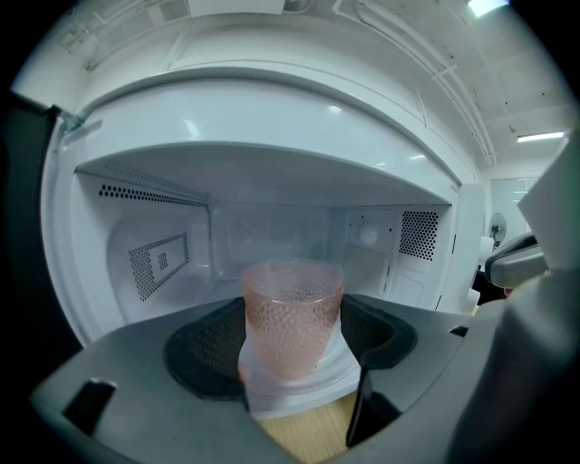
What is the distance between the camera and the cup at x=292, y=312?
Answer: 6.6 cm
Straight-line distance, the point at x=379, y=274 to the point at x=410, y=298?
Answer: 6.3 cm
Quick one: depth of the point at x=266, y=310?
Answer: 6.8 cm
